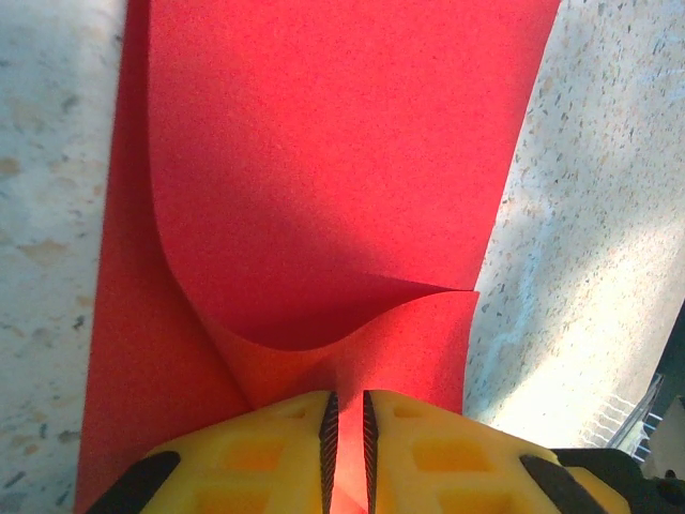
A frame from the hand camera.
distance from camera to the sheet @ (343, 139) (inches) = 2.9
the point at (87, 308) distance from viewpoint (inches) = 2.1
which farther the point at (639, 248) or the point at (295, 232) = point at (639, 248)
